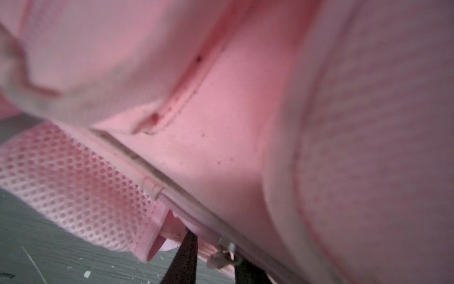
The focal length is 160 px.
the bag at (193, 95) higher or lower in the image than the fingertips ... higher
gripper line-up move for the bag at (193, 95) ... left 7 millimeters, up 77 millimeters
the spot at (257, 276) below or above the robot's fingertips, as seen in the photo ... below
